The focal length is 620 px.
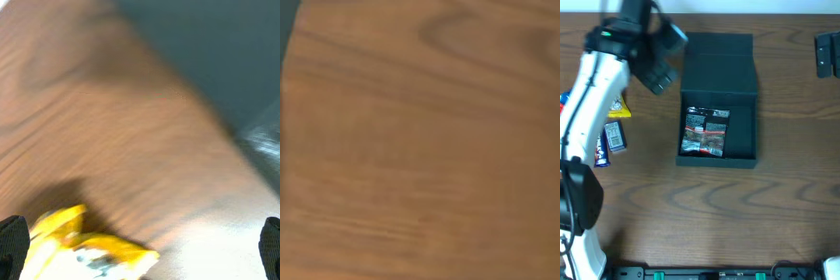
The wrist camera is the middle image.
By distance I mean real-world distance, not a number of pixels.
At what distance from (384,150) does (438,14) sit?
0.445 feet

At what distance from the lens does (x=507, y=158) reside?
515 mm

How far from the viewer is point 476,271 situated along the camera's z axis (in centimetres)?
47.8

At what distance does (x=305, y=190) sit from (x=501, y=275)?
0.543 ft

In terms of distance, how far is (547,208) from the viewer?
50.5cm

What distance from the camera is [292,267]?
458 mm

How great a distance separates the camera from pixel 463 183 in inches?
19.74

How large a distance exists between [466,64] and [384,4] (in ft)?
0.29

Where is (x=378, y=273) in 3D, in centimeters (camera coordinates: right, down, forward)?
(-3.1, 10.1, 46.6)

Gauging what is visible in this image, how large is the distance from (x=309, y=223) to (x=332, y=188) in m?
0.03

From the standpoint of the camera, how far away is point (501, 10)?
1.847ft

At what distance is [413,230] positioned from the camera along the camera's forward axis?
481mm

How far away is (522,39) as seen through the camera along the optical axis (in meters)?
0.56

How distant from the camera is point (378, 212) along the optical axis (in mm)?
483

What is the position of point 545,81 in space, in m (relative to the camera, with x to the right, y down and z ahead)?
(0.108, -0.050, 0.544)

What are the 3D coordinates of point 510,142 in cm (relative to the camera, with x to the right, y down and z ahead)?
(7.5, 0.3, 52.0)
